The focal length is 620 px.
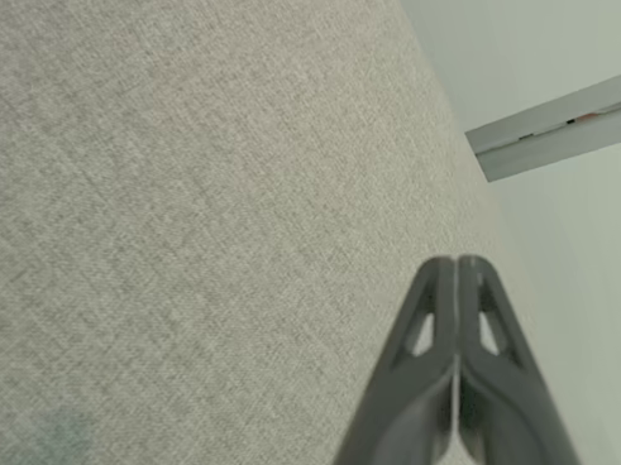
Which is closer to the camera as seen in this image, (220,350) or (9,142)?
(9,142)

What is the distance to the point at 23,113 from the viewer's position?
0.163m

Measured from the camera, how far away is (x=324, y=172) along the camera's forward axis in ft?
0.830

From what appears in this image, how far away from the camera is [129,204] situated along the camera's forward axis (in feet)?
0.587

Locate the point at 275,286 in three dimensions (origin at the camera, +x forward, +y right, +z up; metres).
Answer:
(0.212, -0.010, -0.018)

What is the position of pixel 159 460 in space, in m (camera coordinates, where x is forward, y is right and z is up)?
(0.166, -0.037, -0.058)

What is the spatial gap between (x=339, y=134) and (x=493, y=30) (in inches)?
17.67

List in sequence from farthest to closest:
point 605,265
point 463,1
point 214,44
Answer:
point 605,265
point 463,1
point 214,44

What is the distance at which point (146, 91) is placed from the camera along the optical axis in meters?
0.194

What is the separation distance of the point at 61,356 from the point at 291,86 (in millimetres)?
141

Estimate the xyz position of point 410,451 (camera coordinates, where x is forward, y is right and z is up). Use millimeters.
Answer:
(68, 11, -25)

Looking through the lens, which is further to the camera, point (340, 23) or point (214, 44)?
point (340, 23)

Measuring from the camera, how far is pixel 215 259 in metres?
0.196

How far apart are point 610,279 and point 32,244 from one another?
75.3 centimetres

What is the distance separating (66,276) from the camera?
0.526 feet

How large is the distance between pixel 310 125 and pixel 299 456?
12.8 centimetres

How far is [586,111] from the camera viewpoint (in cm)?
65.1

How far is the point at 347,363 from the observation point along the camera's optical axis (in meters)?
0.231

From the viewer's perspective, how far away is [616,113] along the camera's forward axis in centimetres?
63.7

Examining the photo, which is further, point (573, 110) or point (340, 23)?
point (573, 110)

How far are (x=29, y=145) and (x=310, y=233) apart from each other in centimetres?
10.1

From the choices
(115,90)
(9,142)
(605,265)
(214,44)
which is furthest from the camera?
(605,265)

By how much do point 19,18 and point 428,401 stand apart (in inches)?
5.84
